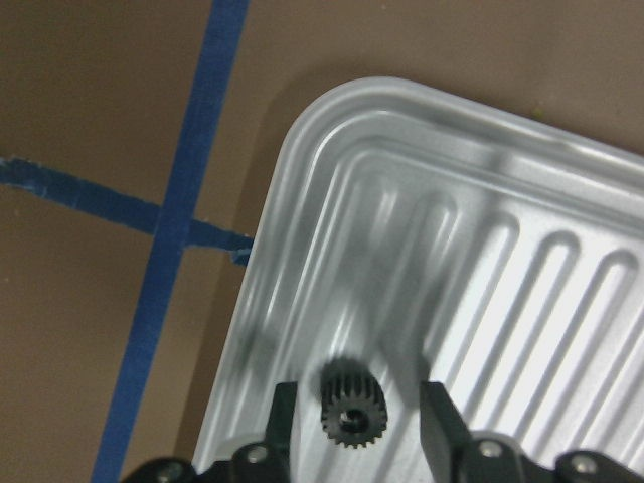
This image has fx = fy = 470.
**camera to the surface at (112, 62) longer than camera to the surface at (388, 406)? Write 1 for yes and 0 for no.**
0

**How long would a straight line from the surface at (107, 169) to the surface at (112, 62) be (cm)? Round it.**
About 3cm.

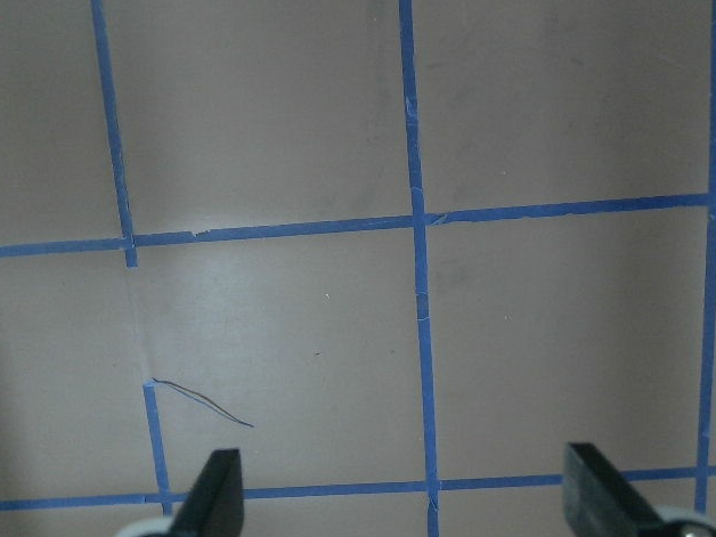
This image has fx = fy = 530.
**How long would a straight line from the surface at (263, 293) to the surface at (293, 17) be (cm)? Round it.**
About 22cm.

